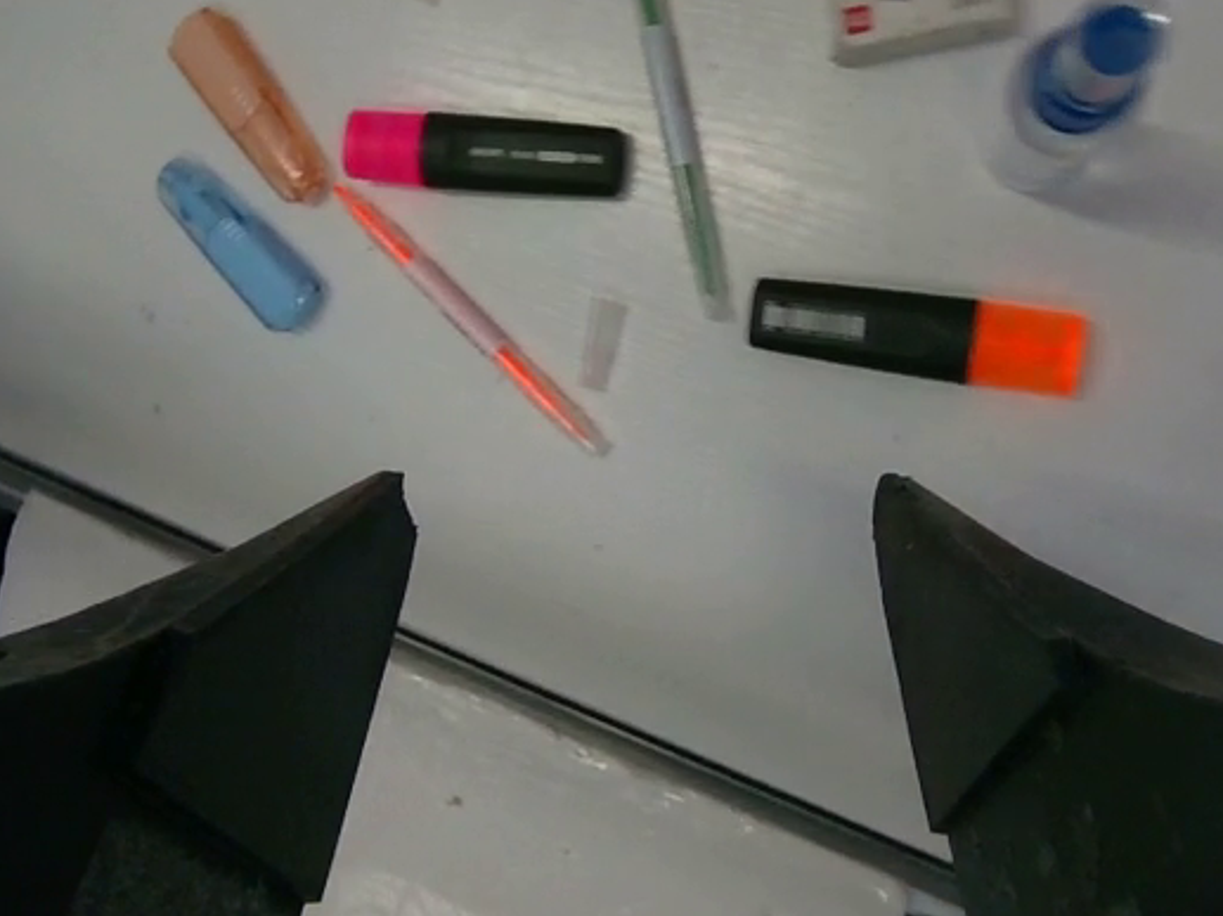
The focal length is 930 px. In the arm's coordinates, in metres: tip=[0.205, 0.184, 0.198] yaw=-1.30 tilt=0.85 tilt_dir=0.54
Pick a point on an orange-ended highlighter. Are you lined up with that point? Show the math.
Orange-ended highlighter: pixel (900, 332)
Spot straight below the gripper: (810, 404)
Offset right in the picture ~ 0.030 m
Offset up in the picture ~ 0.026 m
Picture right, in the arm's axes = (cos(yaw), sin(yaw)) = (cos(-1.30), sin(-1.30)) = (0.267, -0.964)
Picture up, in the arm's axes = (-sin(yaw), cos(yaw)) = (0.964, 0.267)
Move = offset right * picture right + offset up * picture up = 0.030 * (0.267, -0.964) + 0.026 * (0.964, 0.267) = (0.033, -0.022) m
Target = tip + move = (0.205, 0.184) + (0.033, -0.022) = (0.238, 0.162) m
Length of the move = sqrt(0.033**2 + (-0.022)**2) = 0.040 m
Lined up (within 0.02 m)? 0.040 >= 0.02, so no
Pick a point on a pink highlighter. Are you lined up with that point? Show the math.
Pink highlighter: pixel (396, 147)
Spot straight below the gripper: (810, 404)
Offset right in the picture ~ -0.146 m
Offset up in the picture ~ 0.090 m
Picture right, in the arm's axes = (cos(yaw), sin(yaw)) = (cos(-1.30), sin(-1.30)) = (0.267, -0.964)
Picture up, in the arm's axes = (-sin(yaw), cos(yaw)) = (0.964, 0.267)
Move = offset right * picture right + offset up * picture up = -0.146 * (0.267, -0.964) + 0.090 * (0.964, 0.267) = (0.048, 0.165) m
Target = tip + move = (0.205, 0.184) + (0.048, 0.165) = (0.253, 0.349) m
Length of the move = sqrt(0.048**2 + 0.165**2) = 0.172 m
Lined up (within 0.02 m)? 0.172 >= 0.02, so no
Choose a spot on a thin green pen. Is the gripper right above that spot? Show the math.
Thin green pen: pixel (663, 60)
Spot straight below the gripper: (810, 404)
Offset right in the picture ~ -0.050 m
Offset up in the picture ~ 0.118 m
Picture right, in the arm's axes = (cos(yaw), sin(yaw)) = (cos(-1.30), sin(-1.30)) = (0.267, -0.964)
Picture up, in the arm's axes = (-sin(yaw), cos(yaw)) = (0.964, 0.267)
Move = offset right * picture right + offset up * picture up = -0.050 * (0.267, -0.964) + 0.118 * (0.964, 0.267) = (0.100, 0.080) m
Target = tip + move = (0.205, 0.184) + (0.100, 0.080) = (0.305, 0.264) m
Length of the move = sqrt(0.100**2 + 0.080**2) = 0.128 m
Lined up (within 0.02 m)? 0.128 >= 0.02, so no
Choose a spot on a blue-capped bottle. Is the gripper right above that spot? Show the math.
Blue-capped bottle: pixel (1077, 84)
Spot straight below the gripper: (810, 404)
Offset right in the picture ~ 0.070 m
Offset up in the picture ~ 0.076 m
Picture right, in the arm's axes = (cos(yaw), sin(yaw)) = (cos(-1.30), sin(-1.30)) = (0.267, -0.964)
Picture up, in the arm's axes = (-sin(yaw), cos(yaw)) = (0.964, 0.267)
Move = offset right * picture right + offset up * picture up = 0.070 * (0.267, -0.964) + 0.076 * (0.964, 0.267) = (0.092, -0.047) m
Target = tip + move = (0.205, 0.184) + (0.092, -0.047) = (0.297, 0.137) m
Length of the move = sqrt(0.092**2 + (-0.047)**2) = 0.103 m
Lined up (within 0.02 m)? 0.103 >= 0.02, so no
